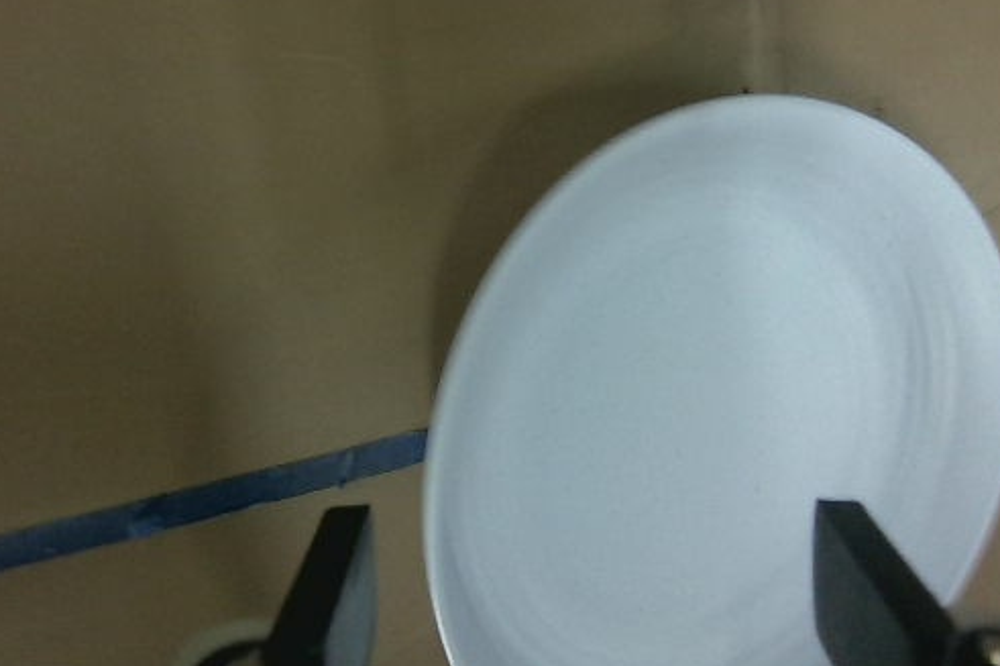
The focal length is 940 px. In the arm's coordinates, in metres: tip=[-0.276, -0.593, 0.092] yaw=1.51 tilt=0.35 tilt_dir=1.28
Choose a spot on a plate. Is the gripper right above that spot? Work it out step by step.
Plate: at (750, 316)
Where the gripper would land: (449, 370)
Error right in the picture ≈ 0.096 m
Error up in the picture ≈ 0.000 m
Picture right, in the arm's axes = (cos(yaw), sin(yaw)) = (cos(1.51), sin(1.51)) = (0.061, 0.998)
Picture up, in the arm's axes = (-sin(yaw), cos(yaw)) = (-0.998, 0.061)
Move = error right × picture right + error up × picture up = 0.096 × (0.061, 0.998) + 0.000 × (-0.998, 0.061) = (0.006, 0.096) m
Target = tip + move = (-0.276, -0.593) + (0.006, 0.096) = (-0.270, -0.497) m
Distance to move = √(0.006² + 0.096²) = 0.096 m
Lined up (within 0.02 m)? 0.096 ≥ 0.02, so no
